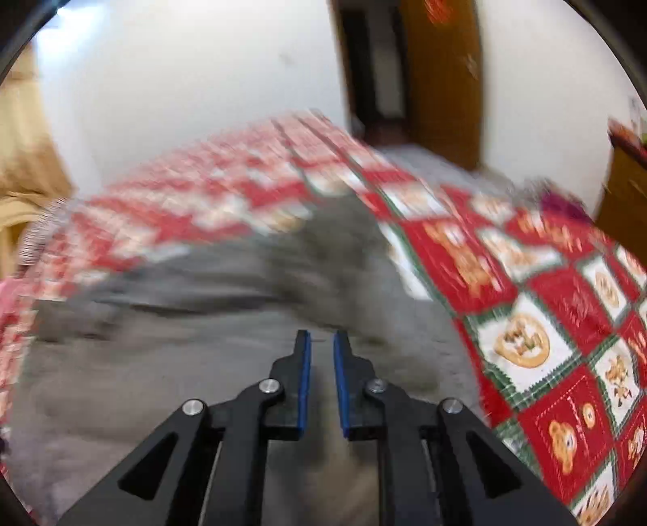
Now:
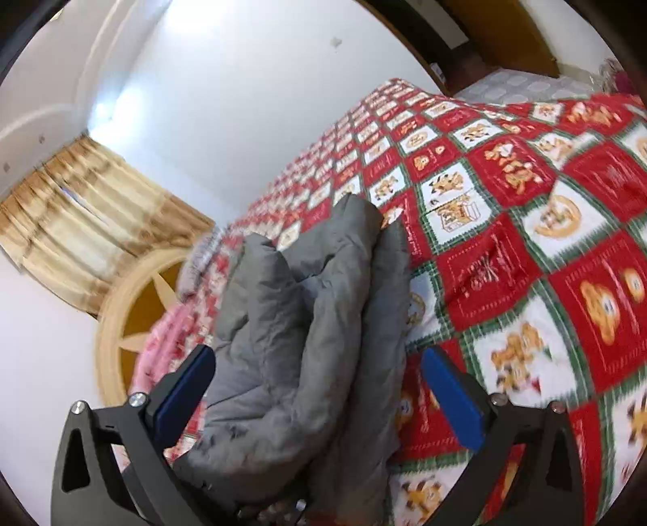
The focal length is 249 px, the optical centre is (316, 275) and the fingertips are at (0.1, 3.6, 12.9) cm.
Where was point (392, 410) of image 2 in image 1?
out of view
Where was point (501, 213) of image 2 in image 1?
[453, 318]
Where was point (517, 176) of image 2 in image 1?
[470, 274]
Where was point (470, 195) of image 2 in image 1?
[409, 279]
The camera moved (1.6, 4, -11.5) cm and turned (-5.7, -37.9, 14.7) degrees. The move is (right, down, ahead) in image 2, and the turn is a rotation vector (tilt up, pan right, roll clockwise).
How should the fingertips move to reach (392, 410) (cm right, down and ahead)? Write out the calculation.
Same point in image 1: out of view, so can't triangulate
Estimated depth ≈ 16.0 cm
Right of the camera ≈ 5.7 cm
Down from the camera ≈ 10.1 cm
From the fingertips = (right, down, depth) - fingertips = (5.7, 10.1, 16.0) - (0.1, 3.6, 12.9) = (5.6, 6.5, 3.1) cm
Between the fingers? no
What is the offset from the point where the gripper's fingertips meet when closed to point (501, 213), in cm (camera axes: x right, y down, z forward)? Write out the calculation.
Same point in image 1: (453, 318)
Lens distortion: large, but it has little effect on this depth
Without the rotation = (453, 318) rotated by (5.7, 37.9, -14.7) degrees = (905, 209)
Disparity in x = 905 - 501 = 404 px
Pixels from centre = 905 - 316 = 589 px
Depth = (focal length × move right - pixels from centre × move ahead) / disparity = (249 × 1.6 - 589 × (-11.5)) / 404 = (398.4 - (-6773.5)) / 404 = 7171.9 / 404 = 17.8 cm
Right of the camera ≈ 17.2 cm
Down from the camera ≈ -5.7 cm
From the fingertips = (right, down, depth) - fingertips = (17.2, -5.7, 17.8) - (0.1, 3.6, 12.9) = (17.1, -9.3, 4.9) cm
Between the fingers? no
